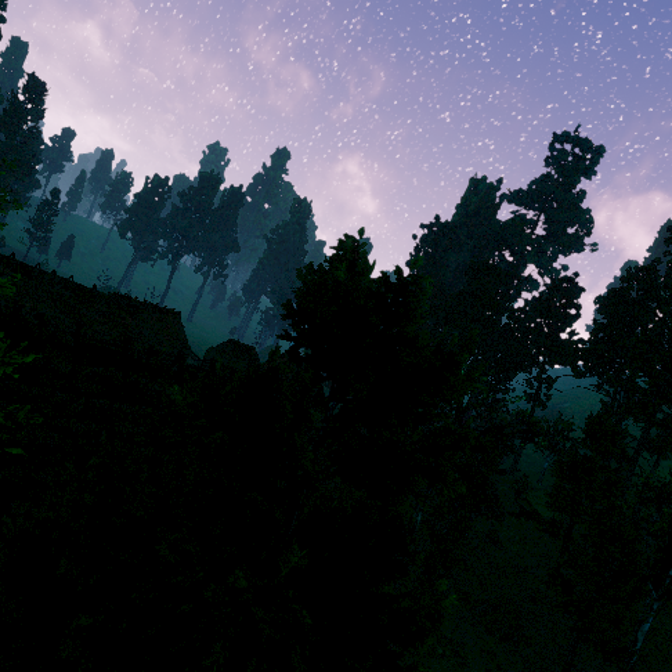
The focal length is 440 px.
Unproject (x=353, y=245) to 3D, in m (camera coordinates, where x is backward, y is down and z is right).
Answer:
(-4.97, -1.00, 0.19)

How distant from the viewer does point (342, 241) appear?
497cm

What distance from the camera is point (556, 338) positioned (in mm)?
62962

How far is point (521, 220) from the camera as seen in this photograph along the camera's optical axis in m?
81.0

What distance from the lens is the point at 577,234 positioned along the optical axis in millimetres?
76981

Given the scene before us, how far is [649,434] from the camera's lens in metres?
50.5

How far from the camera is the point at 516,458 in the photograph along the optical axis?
2478 inches

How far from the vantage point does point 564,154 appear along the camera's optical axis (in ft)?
268

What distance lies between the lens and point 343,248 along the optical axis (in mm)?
4680

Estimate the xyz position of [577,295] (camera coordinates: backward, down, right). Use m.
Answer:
(-66.12, -5.98, 35.65)

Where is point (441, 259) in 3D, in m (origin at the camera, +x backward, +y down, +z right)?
(-78.60, -13.43, 18.59)

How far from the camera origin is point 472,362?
212ft
